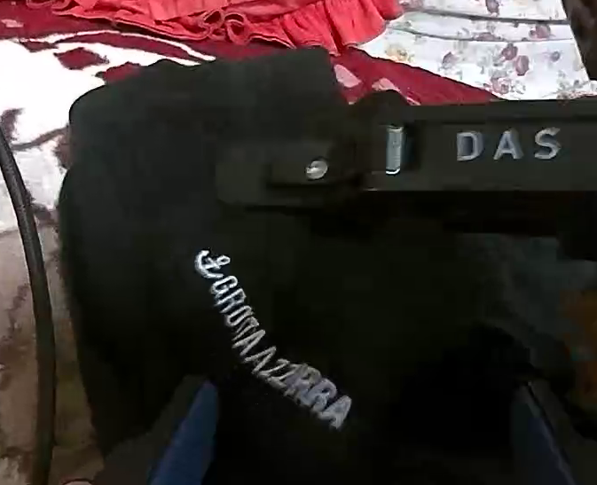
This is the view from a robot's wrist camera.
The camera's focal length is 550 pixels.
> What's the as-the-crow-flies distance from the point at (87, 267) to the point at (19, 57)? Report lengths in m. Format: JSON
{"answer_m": 0.159}
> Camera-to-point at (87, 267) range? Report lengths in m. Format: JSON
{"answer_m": 0.154}
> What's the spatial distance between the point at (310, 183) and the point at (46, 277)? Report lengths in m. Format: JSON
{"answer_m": 0.097}
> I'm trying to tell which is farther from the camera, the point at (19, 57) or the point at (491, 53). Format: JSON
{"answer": "point at (491, 53)"}
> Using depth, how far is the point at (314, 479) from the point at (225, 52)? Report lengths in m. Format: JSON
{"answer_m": 0.259}
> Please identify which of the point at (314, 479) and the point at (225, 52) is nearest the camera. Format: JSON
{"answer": "point at (314, 479)"}
